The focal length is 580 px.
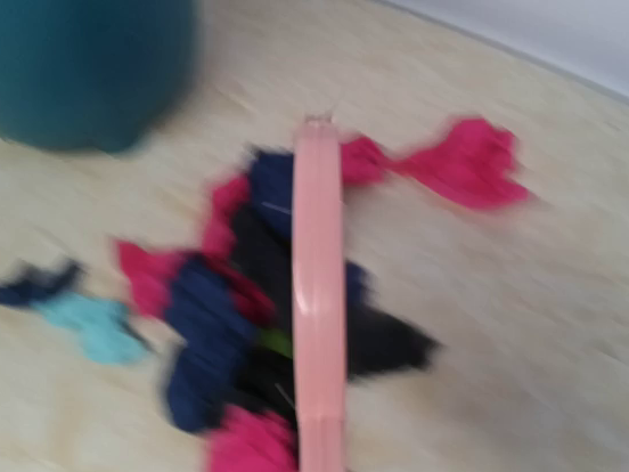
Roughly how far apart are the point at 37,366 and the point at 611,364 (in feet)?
1.179

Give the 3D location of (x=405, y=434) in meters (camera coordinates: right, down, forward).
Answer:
(0.051, 0.111, 0.314)

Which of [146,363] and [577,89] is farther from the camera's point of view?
[577,89]

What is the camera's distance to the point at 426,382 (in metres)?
0.333

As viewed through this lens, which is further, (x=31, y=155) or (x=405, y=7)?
(x=405, y=7)

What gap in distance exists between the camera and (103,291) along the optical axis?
0.372 metres

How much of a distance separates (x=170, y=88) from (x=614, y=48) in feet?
1.327

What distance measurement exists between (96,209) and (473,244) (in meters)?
0.273

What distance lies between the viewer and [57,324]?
35.5 centimetres

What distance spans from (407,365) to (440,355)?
24 millimetres

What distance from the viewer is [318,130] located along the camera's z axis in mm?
129

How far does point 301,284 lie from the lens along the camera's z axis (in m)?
0.109

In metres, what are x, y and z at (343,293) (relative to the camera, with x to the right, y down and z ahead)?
(0.006, 0.011, 0.110)

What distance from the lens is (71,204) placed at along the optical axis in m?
0.417

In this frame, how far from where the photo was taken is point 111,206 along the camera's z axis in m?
0.416

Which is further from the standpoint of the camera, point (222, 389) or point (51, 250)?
point (51, 250)

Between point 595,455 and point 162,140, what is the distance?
15.03 inches

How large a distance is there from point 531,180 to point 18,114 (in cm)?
38.5

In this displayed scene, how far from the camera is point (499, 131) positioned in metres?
0.448

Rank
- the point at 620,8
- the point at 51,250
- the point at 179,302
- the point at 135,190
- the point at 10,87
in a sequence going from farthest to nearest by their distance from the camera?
the point at 620,8 → the point at 135,190 → the point at 51,250 → the point at 10,87 → the point at 179,302

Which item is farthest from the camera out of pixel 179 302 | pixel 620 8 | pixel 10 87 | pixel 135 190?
pixel 620 8

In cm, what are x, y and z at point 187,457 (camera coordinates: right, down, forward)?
(-7.0, 12.2, 30.5)

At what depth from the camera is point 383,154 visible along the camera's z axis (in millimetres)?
433
